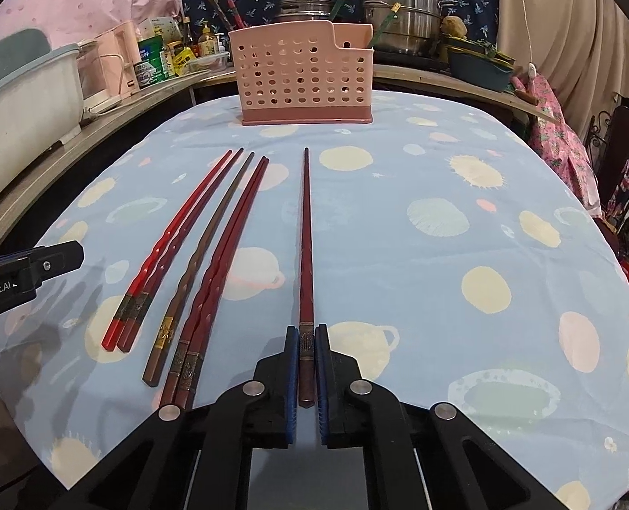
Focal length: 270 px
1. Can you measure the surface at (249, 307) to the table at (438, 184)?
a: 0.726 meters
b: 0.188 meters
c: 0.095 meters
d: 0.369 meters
b
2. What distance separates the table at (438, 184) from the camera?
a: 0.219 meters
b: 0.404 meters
a
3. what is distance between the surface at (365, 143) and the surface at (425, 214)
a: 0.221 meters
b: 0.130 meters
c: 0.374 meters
b
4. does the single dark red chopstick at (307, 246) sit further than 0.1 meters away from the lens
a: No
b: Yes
b
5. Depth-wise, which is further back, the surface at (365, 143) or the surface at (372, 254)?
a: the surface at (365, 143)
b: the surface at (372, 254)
a
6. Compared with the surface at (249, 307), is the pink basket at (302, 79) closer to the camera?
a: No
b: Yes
a
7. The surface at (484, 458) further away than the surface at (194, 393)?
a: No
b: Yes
a
